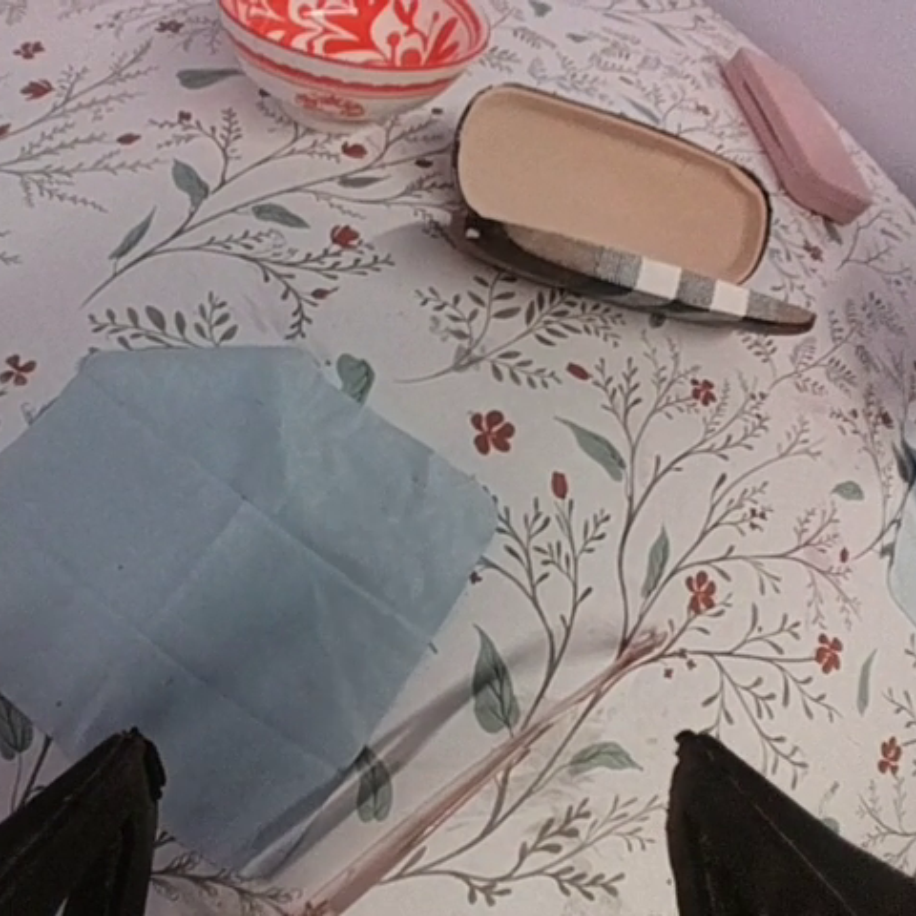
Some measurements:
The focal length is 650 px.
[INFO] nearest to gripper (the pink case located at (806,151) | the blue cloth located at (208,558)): the blue cloth
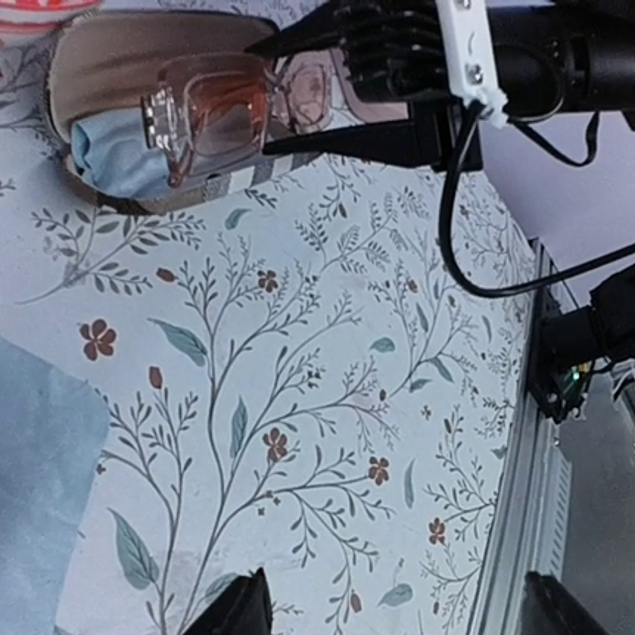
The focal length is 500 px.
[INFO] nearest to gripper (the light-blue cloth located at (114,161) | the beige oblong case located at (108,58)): the light-blue cloth
